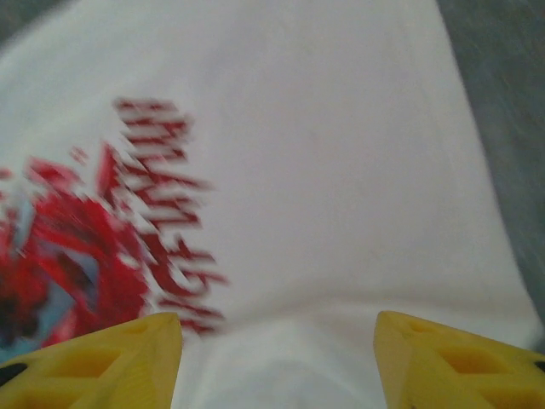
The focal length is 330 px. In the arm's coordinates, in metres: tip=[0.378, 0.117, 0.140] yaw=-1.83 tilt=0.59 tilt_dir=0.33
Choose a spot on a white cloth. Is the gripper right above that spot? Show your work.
White cloth: pixel (351, 209)
Going straight down, the gripper lands at: (344, 264)
Gap right in the image ≈ 0.004 m
Gap up in the image ≈ 0.034 m
Image right, in the arm's axes = (cos(yaw), sin(yaw)) = (cos(-1.83), sin(-1.83)) = (-0.256, -0.967)
Image up, in the arm's axes = (-sin(yaw), cos(yaw)) = (0.967, -0.256)
Move = gap right × image right + gap up × image up = 0.004 × (-0.256, -0.967) + 0.034 × (0.967, -0.256) = (0.032, -0.013) m
Target = tip + move = (0.378, 0.117) + (0.032, -0.013) = (0.410, 0.104) m
Distance to move = √(0.032² + (-0.013)²) = 0.035 m
Lined up (within 0.02 m)? 0.035 ≥ 0.02, so no
